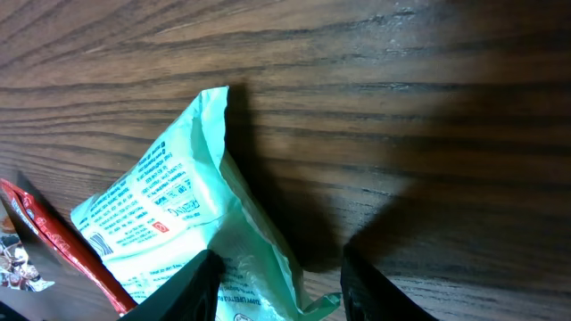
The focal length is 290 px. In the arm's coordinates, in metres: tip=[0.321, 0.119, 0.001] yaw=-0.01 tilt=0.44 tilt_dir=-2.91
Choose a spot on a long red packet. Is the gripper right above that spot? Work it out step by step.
Long red packet: pixel (60, 239)
Where the gripper would land: (282, 265)
Gap right in the image ≈ -0.172 m
Gap up in the image ≈ -0.071 m, after correcting for the viewing angle (in raw pixels, the point is above the landing spot)
Image right, in the arm's axes = (cos(yaw), sin(yaw)) = (cos(-0.01), sin(-0.01)) = (1.000, -0.010)
Image up, in the arm's axes = (-sin(yaw), cos(yaw)) = (0.010, 1.000)
Move = gap right × image right + gap up × image up = -0.172 × (1.000, -0.010) + (-0.071) × (0.010, 1.000) = (-0.173, -0.069) m
Target = tip + move = (0.321, 0.119) + (-0.173, -0.069) = (0.148, 0.050) m
Length of the move = √((-0.173)² + (-0.069)²) = 0.186 m
Lined up (within 0.02 m)? 0.186 ≥ 0.02, so no
